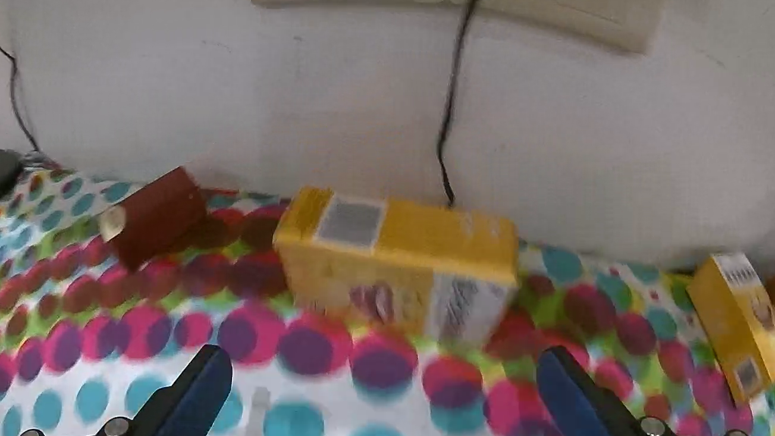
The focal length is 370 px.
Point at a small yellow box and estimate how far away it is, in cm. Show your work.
Pixel: (436, 272)
Opposite edges: (275, 246), (517, 286)
Size in pixels = √((517 − 275)² + (286 − 246)²) = 245 px
Physical size ≈ 8.4 cm
Depth = focal length × physical size ÷ size in pixels = 370 × 8.4 ÷ 245 = 12.7 cm
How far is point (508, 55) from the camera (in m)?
0.128
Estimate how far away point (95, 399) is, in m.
0.120
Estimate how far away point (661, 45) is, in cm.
10.3
